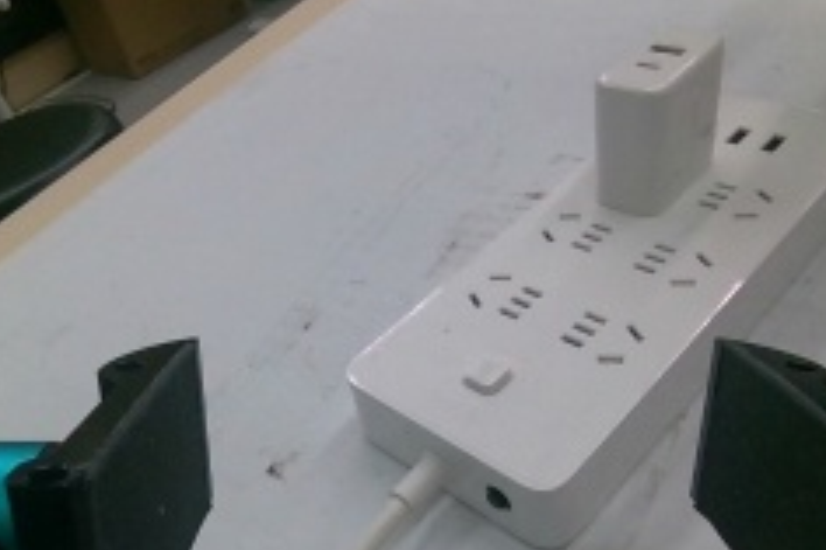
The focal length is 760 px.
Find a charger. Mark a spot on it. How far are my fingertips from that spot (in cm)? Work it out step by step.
Where the fingertips would meet: at (450, 432), depth ≈ 11.4 cm
Charger: at (659, 117), depth ≈ 25.1 cm
Ahead = object depth - fingertip depth = 25.1 - 11.4 = 13.7 cm
Right of the fingertips ≈ 8.1 cm
Down from the fingertips ≈ -9.5 cm
Total distance = √(ahead² + right² + down²) = √(13.7² + 8.1² + (-9.5)²) = 18.5 cm
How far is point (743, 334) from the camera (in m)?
0.26
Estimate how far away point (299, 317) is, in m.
0.33
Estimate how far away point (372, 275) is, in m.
0.34
